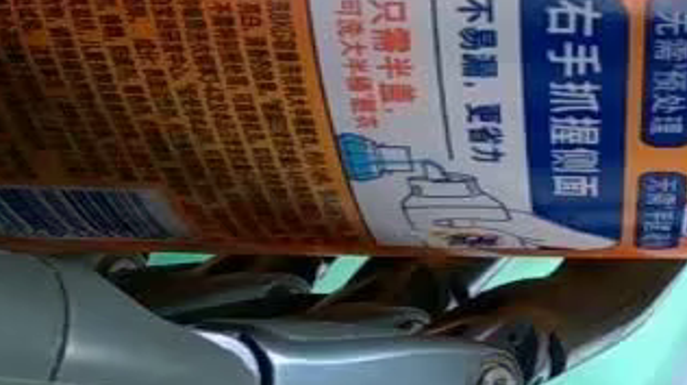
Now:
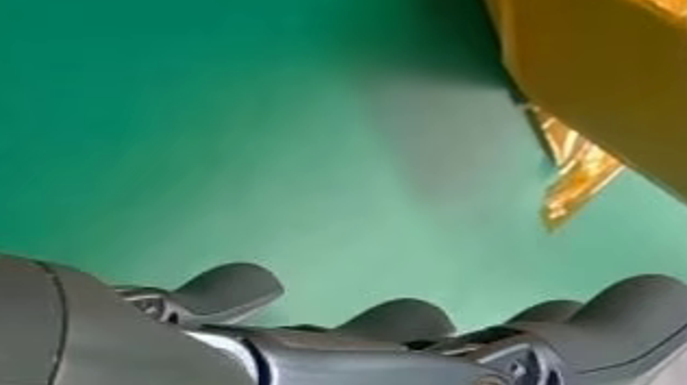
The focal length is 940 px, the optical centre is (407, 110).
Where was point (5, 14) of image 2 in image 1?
out of view
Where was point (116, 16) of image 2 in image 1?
out of view
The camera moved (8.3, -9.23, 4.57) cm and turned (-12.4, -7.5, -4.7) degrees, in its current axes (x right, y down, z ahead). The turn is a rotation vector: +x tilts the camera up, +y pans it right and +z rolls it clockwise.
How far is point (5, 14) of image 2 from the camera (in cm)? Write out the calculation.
In image 1: out of view, so can't triangulate
Estimated depth ≈ 26.4 cm
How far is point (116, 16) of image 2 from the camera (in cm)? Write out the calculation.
In image 1: out of view, so can't triangulate
Estimated depth ≈ 28.8 cm
